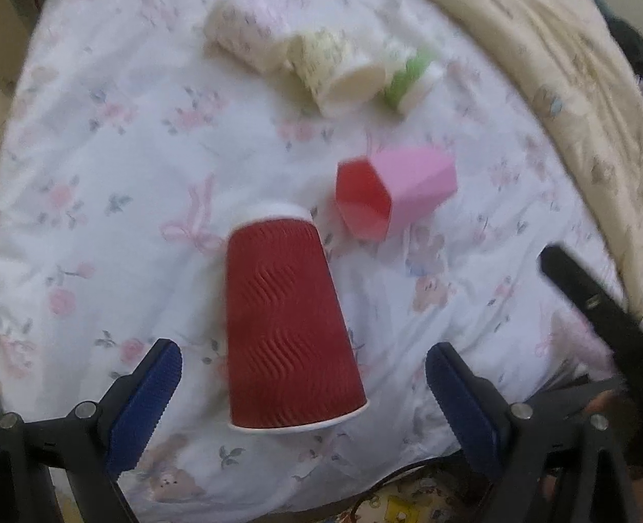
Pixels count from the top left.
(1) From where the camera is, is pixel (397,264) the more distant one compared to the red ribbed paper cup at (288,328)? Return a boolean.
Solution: true
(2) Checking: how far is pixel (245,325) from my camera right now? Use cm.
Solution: about 16.5 centimetres
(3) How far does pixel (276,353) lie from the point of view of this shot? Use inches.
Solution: about 6.1 inches
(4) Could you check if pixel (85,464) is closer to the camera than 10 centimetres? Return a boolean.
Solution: true
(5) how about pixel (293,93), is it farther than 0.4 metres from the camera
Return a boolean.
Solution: false
